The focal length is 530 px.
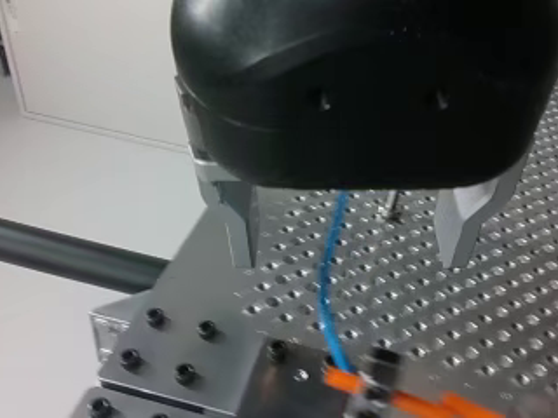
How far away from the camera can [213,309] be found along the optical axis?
1.039 ft

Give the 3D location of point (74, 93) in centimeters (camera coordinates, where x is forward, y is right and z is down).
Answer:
(170.0, -63.5, -36.0)

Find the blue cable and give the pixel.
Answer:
(326, 262)

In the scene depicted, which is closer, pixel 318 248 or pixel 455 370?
pixel 455 370

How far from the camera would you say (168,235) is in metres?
1.425

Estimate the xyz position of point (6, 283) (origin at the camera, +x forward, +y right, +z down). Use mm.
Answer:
(1306, -650, 178)

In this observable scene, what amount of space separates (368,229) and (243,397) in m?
0.171

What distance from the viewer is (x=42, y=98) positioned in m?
1.748

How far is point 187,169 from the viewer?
1663 mm

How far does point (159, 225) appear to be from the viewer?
1454 mm

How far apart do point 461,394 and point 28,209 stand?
1.402m

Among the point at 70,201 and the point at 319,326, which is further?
the point at 70,201

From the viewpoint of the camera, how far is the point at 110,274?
379 millimetres

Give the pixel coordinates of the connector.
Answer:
[375, 384]

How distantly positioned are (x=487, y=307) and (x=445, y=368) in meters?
0.064

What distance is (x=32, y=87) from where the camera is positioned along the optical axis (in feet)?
5.687

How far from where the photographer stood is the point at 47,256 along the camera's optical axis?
386mm

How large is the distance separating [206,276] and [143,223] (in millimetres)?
1158

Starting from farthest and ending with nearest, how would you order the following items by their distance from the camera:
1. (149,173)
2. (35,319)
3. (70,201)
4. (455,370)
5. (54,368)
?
1. (149,173)
2. (70,201)
3. (35,319)
4. (54,368)
5. (455,370)
